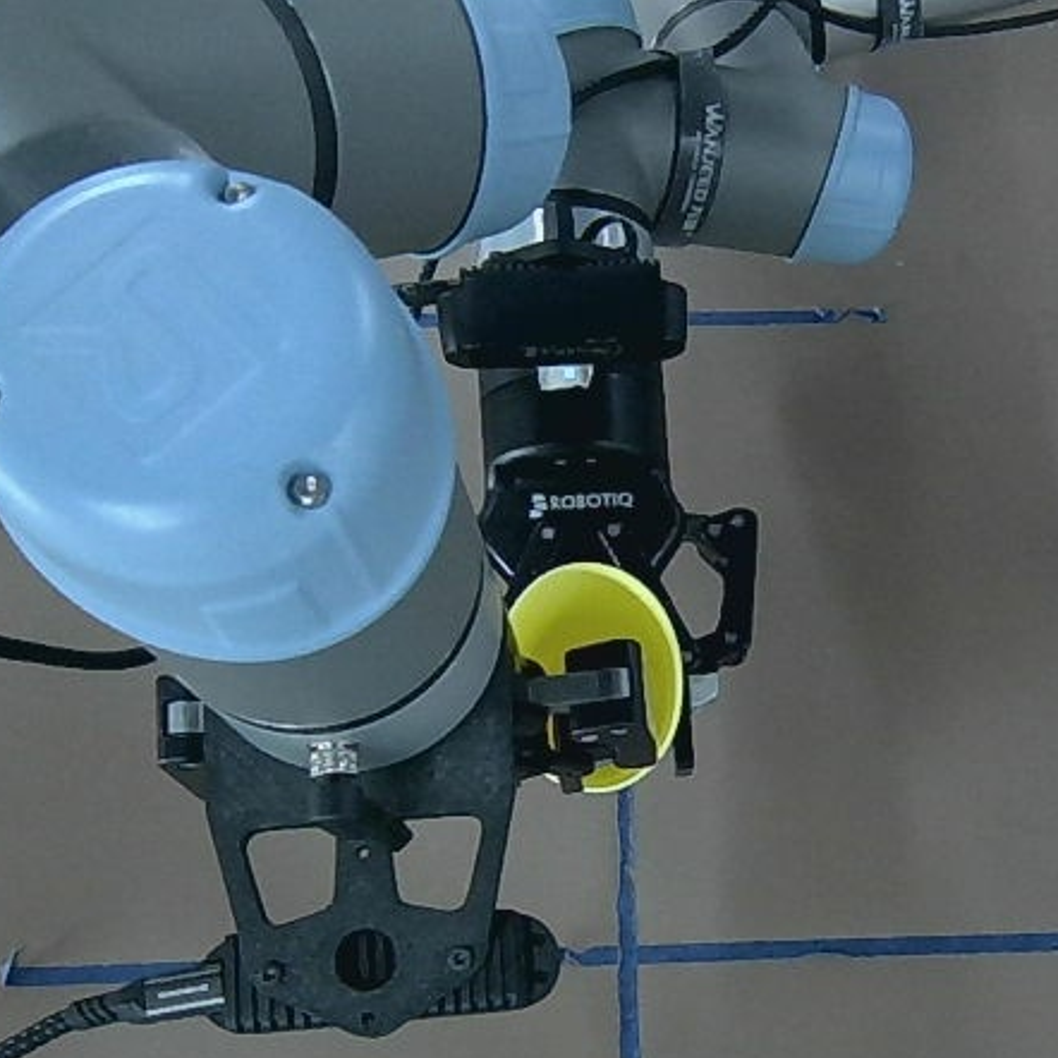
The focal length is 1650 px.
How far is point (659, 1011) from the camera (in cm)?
82.3
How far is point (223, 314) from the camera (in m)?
0.27
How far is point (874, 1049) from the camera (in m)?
0.82
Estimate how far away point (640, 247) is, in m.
0.67
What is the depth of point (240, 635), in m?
0.29
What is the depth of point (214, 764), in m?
0.49
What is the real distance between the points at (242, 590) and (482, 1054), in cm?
57.0
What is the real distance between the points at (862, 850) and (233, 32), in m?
0.58
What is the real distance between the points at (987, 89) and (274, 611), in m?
0.93
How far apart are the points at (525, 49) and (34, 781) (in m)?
0.56
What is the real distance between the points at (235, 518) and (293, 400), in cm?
2.1
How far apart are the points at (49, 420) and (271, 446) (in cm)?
3.5
